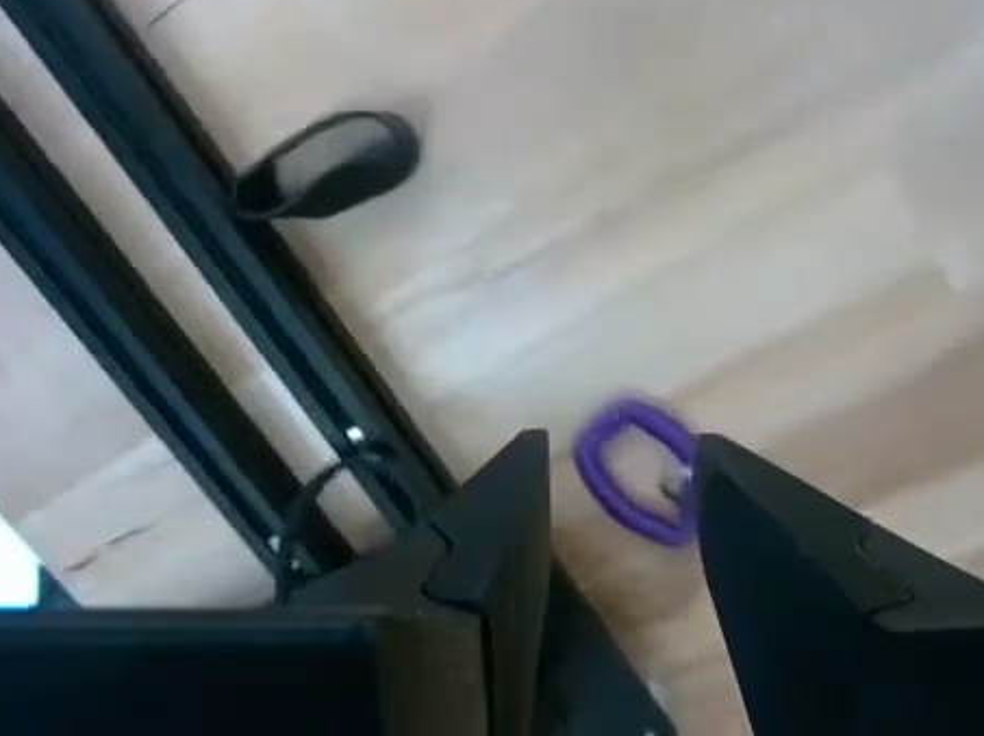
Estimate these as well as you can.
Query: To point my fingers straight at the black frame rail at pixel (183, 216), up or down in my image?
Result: up
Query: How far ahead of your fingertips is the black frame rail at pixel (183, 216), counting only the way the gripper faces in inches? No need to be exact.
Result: roughly 5 inches
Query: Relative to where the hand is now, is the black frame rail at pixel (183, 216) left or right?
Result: left
